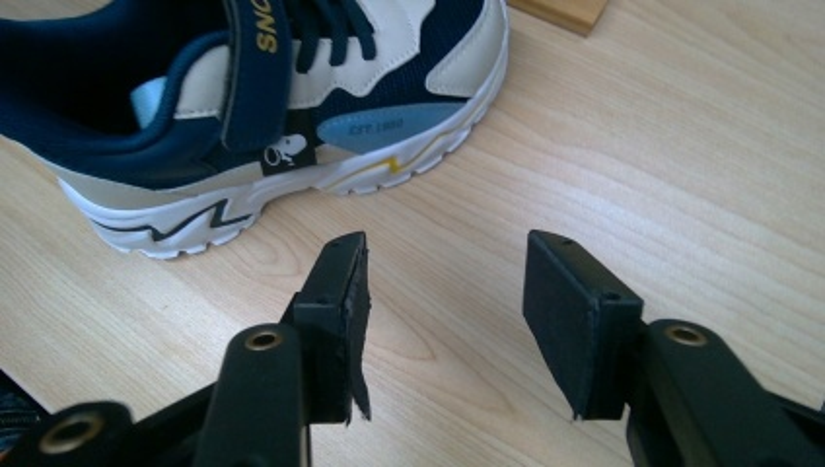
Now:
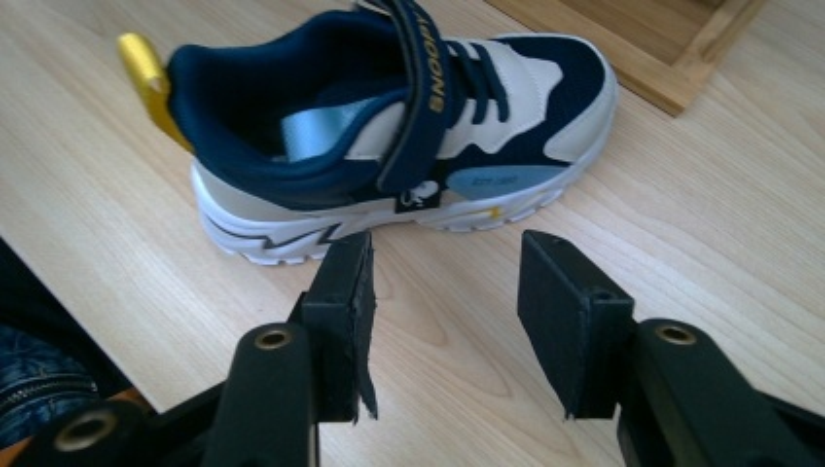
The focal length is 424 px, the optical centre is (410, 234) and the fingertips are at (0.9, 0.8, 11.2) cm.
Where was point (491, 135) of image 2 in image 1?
[358, 76]
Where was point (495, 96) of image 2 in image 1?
[357, 33]
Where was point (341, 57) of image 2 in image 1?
[188, 18]
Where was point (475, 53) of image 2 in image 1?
out of view
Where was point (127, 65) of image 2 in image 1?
out of view
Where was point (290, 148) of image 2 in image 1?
[142, 124]
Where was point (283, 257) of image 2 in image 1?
[181, 248]
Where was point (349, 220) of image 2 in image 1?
[234, 195]
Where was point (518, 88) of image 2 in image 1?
[387, 22]
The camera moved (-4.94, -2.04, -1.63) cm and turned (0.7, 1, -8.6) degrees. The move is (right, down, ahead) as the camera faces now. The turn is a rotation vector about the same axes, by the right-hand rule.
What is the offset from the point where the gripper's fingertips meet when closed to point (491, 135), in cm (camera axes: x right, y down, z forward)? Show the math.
Match in image 1: (358, 76)
Lens distortion: small
Corrected for the turn = (358, 76) rotated by (-0.7, -1, 8.6) degrees = (375, 75)
Parallax in x = 375 − 491 = -116 px
Pixels from centre = 375 − 410 = -35 px
Depth = (focal length × move right − pixels from centre × move ahead) ÷ parallax = (424 × (-4.94) − (-35) × (-1.63)) ÷ (-116) = (-2094.56 − 57.05) ÷ (-116) = -2151.61 ÷ (-116) = 18.5 cm
Right of the camera = (x − centre x) × depth ÷ focal length = (491 − 410) × 18.5 ÷ 424 = 3.5 cm
Down from the camera = (y − centre y) × depth ÷ focal length = (135 − 234) × 18.5 ÷ 424 = -4.3 cm
Offset = (right, down, depth) − fingertips = (3.5, -4.3, 18.5) − (0.9, 0.8, 11.2) = (2.6, -5.1, 7.3) cm
Between the fingers? no
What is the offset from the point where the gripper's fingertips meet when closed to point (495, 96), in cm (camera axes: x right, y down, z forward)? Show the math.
Match in image 1: (357, 33)
Lens distortion: small
Corrected for the turn = (357, 33) rotated by (-0.7, -1, 8.6) degrees = (380, 33)
Parallax in x = 380 − 495 = -115 px
Pixels from centre = 380 − 410 = -30 px
Depth = (focal length × move right − pixels from centre × move ahead) ÷ parallax = (424 × (-4.94) − (-30) × (-1.63)) ÷ (-115) = (-2094.56 − 48.9) ÷ (-115) = -2143.46 ÷ (-115) = 18.6 cm
Right of the camera = (x − centre x) × depth ÷ focal length = (495 − 410) × 18.6 ÷ 424 = 3.7 cm
Down from the camera = (y − centre y) × depth ÷ focal length = (96 − 234) × 18.6 ÷ 424 = -6.1 cm
Offset = (right, down, depth) − fingertips = (3.7, -6.1, 18.6) − (0.9, 0.8, 11.2) = (2.8, -6.9, 7.4) cm
Between the fingers? no
